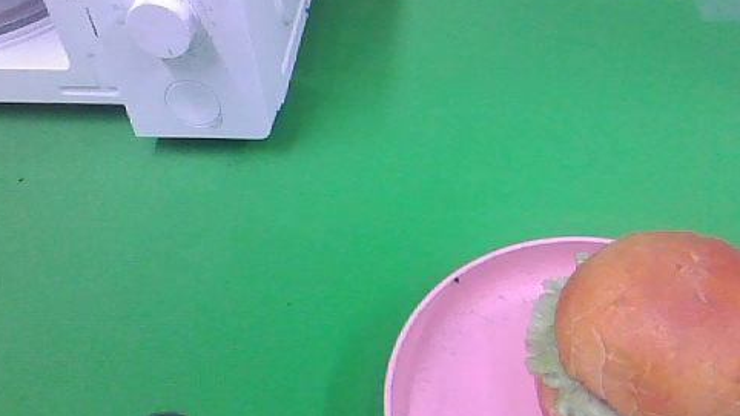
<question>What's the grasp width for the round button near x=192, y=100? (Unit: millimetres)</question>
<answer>~34 mm.</answer>
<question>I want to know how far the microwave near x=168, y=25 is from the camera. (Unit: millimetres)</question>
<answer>~432 mm.</answer>
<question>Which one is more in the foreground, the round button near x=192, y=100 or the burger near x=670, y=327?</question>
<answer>The burger.</answer>
